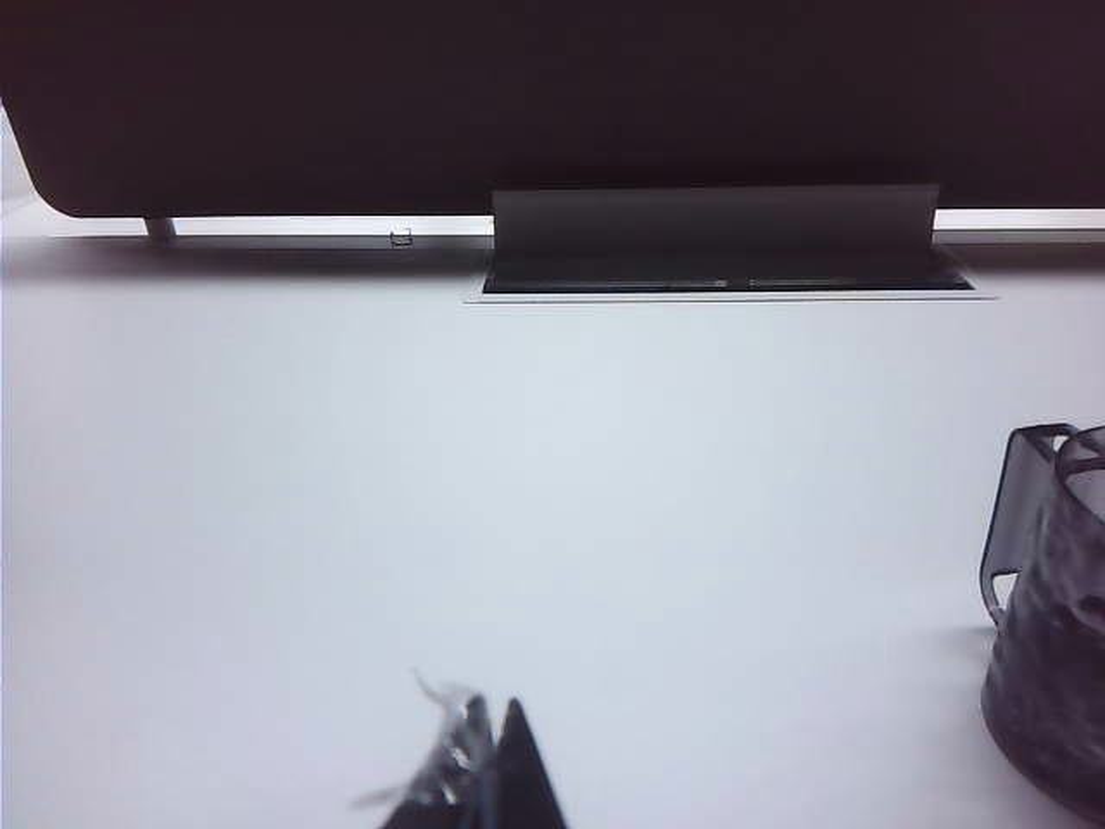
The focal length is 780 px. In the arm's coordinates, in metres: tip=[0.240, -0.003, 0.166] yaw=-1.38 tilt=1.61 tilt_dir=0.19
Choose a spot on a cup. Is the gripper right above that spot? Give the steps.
Cup: pixel (1057, 639)
Going straight down, the gripper lands: below the image
Offset right in the image: about 0.144 m
Offset up in the image: about 0.107 m
Image right, in the arm's axes = (cos(yaw), sin(yaw)) = (cos(-1.38), sin(-1.38)) = (0.190, -0.982)
Image up, in the arm's axes = (-sin(yaw), cos(yaw)) = (0.982, 0.190)
Move = offset right * image right + offset up * image up = 0.144 * (0.190, -0.982) + 0.107 * (0.982, 0.190) = (0.132, -0.121) m
New position = tip + move = (0.240, -0.003) + (0.132, -0.121) = (0.372, -0.124) m
Length of the move = sqrt(0.132^2 + (-0.121)^2) = 0.179 m
Lined up (within 0.02 m)? 0.179 >= 0.02, so no
